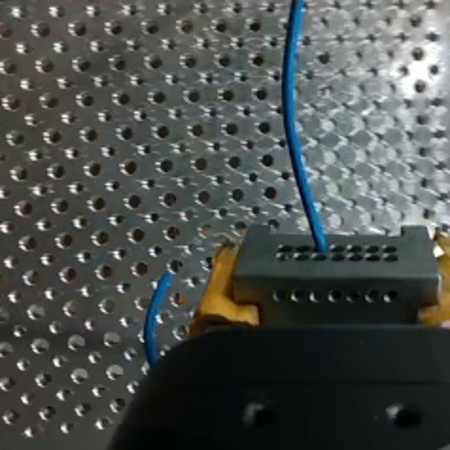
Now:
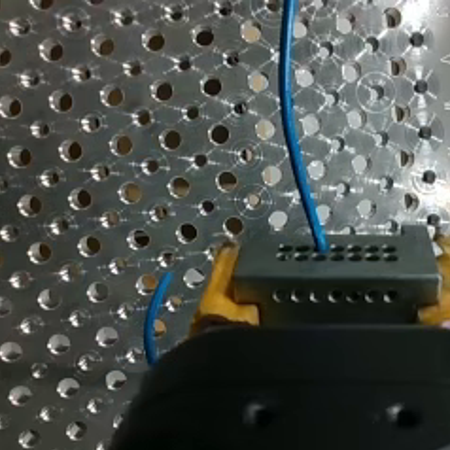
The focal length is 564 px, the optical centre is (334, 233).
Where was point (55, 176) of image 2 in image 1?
[190, 214]
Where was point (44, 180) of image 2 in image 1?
[182, 216]
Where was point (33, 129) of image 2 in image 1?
[178, 181]
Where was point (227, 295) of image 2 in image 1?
on the gripper
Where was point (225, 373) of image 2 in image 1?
on the gripper
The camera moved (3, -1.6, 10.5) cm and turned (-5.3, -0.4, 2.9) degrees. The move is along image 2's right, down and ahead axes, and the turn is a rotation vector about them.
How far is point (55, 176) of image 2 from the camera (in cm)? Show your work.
Match in image 1: (190, 214)
Lens distortion: small
With the camera's turn undone = (190, 214) rotated by (5.3, 0.4, -2.9) degrees = (191, 169)
Parallax in x = 191 - 55 = 136 px
Pixels from centre = 191 - 334 = -143 px
Depth = (focal length * move right - pixels from centre * move ahead) / parallax = (564 * 3 - (-143) * 10.5) / 136 = (1692 - (-1501.5)) / 136 = 3193.5 / 136 = 23.5 cm
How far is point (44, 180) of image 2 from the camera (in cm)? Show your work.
Match in image 1: (182, 216)
Lens distortion: small
With the camera's turn undone = (182, 216) rotated by (5.3, 0.4, -2.9) degrees = (183, 171)
Parallax in x = 183 - 44 = 139 px
Pixels from centre = 183 - 334 = -151 px
Depth = (focal length * move right - pixels from centre * move ahead) / parallax = (564 * 3 - (-151) * 10.5) / 139 = (1692 - (-1585.5)) / 139 = 3277.5 / 139 = 23.6 cm
